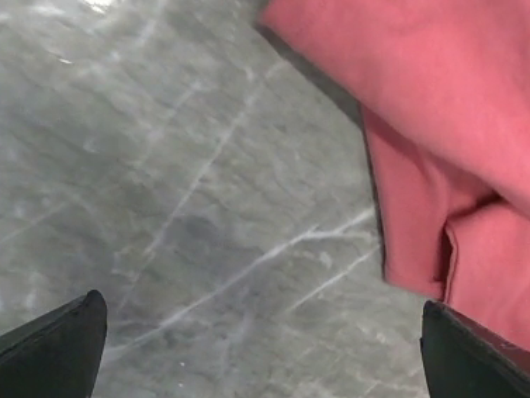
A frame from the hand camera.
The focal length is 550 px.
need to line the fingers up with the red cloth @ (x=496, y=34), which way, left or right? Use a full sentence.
Relative to the gripper, the red cloth @ (x=496, y=34) is on the right.
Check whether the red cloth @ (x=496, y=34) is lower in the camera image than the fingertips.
No.
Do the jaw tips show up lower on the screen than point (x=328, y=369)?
No.
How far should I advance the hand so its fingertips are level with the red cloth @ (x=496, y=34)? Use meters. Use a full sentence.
In the gripper's forward direction, the gap from the tips to the red cloth @ (x=496, y=34) measures 0.127 m.
